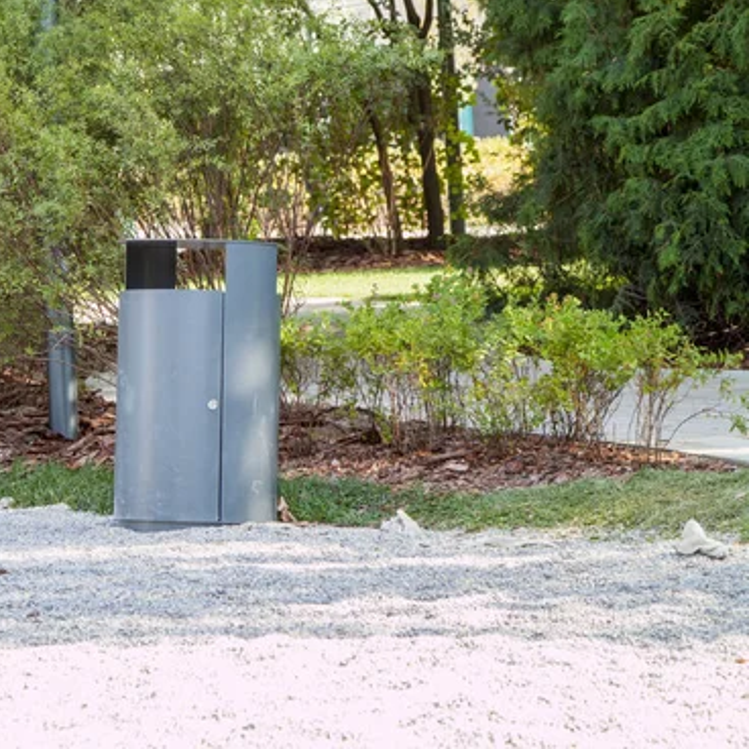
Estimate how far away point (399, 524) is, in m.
11.486
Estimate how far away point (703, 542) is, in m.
9.706
